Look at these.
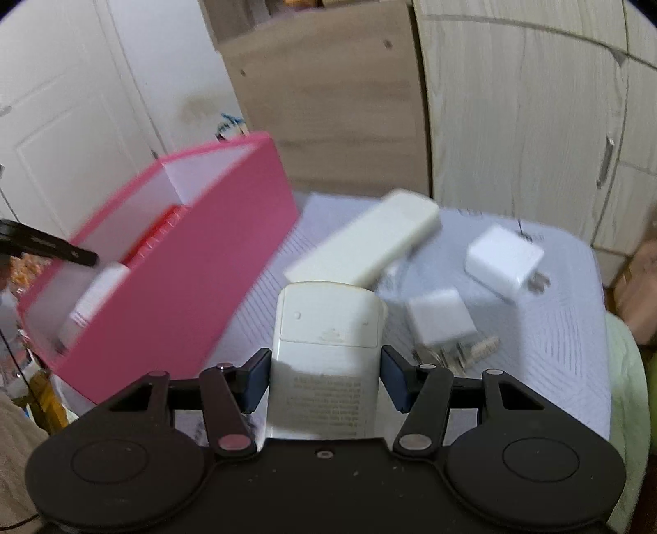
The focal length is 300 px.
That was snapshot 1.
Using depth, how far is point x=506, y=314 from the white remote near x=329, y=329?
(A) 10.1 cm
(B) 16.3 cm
(B) 16.3 cm

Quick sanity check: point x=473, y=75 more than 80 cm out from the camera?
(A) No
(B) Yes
(A) No

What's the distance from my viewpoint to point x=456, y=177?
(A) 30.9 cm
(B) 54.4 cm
(B) 54.4 cm

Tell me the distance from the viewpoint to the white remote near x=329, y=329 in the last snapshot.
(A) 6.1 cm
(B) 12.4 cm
(B) 12.4 cm

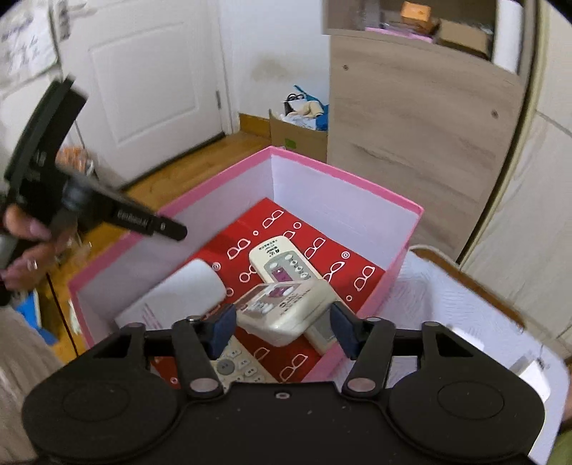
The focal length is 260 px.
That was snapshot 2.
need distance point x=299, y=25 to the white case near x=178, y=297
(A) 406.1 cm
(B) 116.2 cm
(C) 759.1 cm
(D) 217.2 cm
(B) 116.2 cm

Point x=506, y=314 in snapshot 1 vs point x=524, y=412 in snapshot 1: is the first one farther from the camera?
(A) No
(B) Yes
(B) Yes

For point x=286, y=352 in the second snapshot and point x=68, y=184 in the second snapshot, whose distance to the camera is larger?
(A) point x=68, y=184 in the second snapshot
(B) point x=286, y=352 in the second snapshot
(B) point x=286, y=352 in the second snapshot

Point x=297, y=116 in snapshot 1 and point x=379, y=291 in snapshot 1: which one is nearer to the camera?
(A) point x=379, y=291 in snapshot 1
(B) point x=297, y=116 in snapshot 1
(A) point x=379, y=291 in snapshot 1

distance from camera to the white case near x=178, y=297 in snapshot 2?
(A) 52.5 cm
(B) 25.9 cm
(B) 25.9 cm

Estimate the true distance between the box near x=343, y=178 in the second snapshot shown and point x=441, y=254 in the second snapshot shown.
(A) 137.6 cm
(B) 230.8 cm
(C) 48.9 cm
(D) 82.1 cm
(C) 48.9 cm

